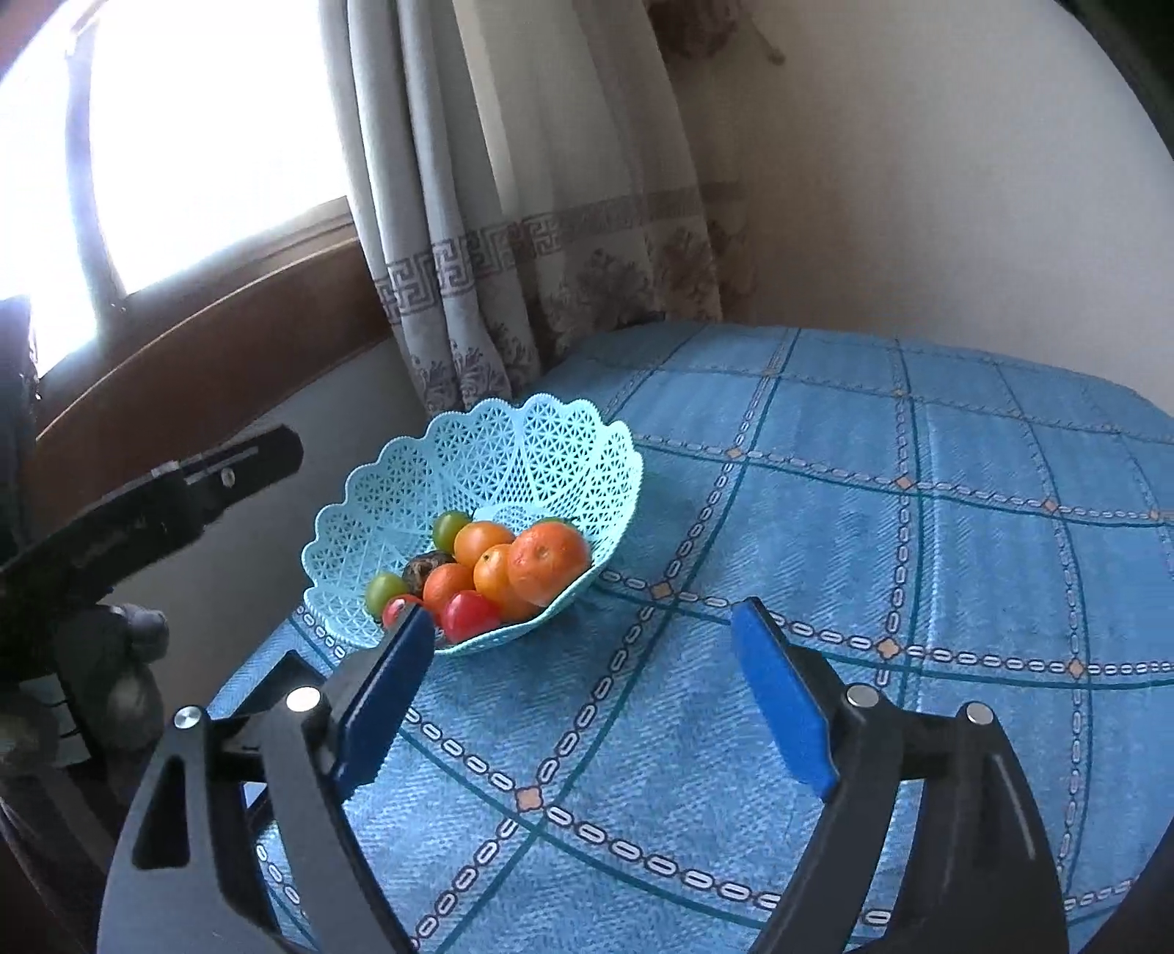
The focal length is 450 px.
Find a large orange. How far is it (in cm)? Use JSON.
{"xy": [548, 555], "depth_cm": 19.4}
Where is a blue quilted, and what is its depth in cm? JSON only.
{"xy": [939, 518], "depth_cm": 21.8}
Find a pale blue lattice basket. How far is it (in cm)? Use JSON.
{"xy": [499, 461], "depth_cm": 34.0}
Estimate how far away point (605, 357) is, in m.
0.486
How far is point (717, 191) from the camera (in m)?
0.875
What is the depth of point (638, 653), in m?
0.208
